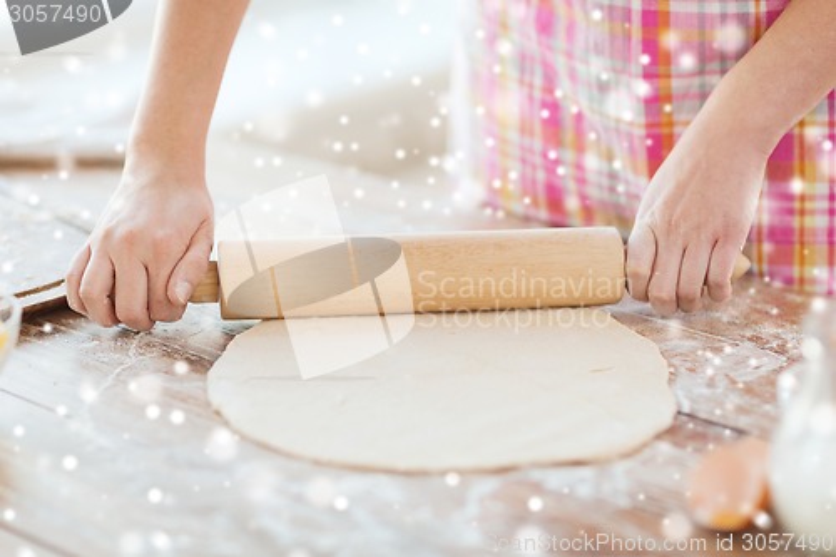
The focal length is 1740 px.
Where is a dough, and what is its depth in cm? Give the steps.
Position in the image: (453, 393)
Endpoints: (213, 400), (667, 387)
Size in the image = √((667 - 213)² + (400 - 387)²) = 454 px
True size ≈ 25.6 cm
Distance = focal length × true size / size in the image = 1740 × 25.6 / 454 = 98.1 cm
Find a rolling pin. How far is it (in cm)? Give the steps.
Position in the image: (417, 273)
Endpoints: (196, 288), (748, 263)
Size in the image = √((748 - 196)² + (288 - 263)²) = 553 px
True size ≈ 34.2 cm
Distance = focal length × true size / size in the image = 1740 × 34.2 / 553 = 107.6 cm
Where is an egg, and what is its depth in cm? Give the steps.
Position in the image: (729, 485)
Endpoints: (704, 526), (759, 440)
Size in the image = √((759 - 704)² + (526 - 440)²) = 102 px
True size ≈ 5.0 cm
Distance = focal length × true size / size in the image = 1740 × 5.0 / 102 = 85.3 cm
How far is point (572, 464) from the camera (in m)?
0.919
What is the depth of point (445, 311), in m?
1.091
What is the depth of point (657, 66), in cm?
120.7
